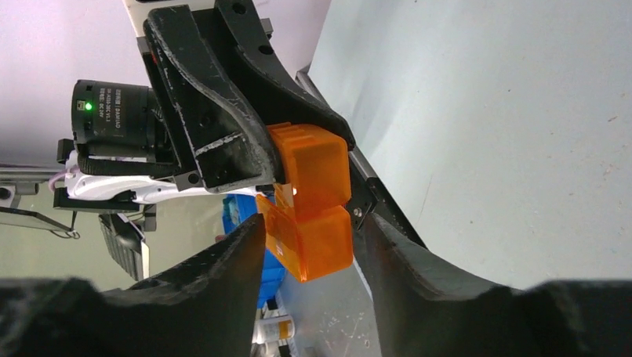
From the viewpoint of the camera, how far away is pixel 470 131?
14.03 inches

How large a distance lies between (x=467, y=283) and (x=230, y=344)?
0.06m

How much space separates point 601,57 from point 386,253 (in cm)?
27.5

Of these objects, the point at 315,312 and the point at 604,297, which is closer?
the point at 604,297

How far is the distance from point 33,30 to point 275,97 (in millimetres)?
648

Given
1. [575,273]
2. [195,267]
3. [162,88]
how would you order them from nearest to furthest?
[195,267]
[162,88]
[575,273]

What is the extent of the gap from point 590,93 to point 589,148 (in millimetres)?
43

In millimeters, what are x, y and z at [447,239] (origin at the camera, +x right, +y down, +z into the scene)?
(149, 70, 383)

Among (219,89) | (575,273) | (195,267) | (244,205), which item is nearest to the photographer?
(195,267)

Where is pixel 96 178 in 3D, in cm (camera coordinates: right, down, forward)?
(-26.0, 0.0, 39.5)

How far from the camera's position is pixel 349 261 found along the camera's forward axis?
13.4cm

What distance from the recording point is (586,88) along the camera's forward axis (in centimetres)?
26.1

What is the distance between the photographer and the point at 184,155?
193 mm

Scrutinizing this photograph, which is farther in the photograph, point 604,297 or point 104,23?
point 104,23

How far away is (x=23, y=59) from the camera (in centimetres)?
58.2

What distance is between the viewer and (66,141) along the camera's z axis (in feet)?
1.37

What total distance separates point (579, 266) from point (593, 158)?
86 mm

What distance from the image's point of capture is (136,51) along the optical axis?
0.63m

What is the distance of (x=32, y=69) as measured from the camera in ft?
1.96

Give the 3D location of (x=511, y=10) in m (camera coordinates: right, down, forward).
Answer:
(0.186, -0.160, 0.317)

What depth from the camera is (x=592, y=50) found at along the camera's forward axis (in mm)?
258

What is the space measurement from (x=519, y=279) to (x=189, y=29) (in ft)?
1.09

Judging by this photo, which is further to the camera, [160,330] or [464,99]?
[464,99]
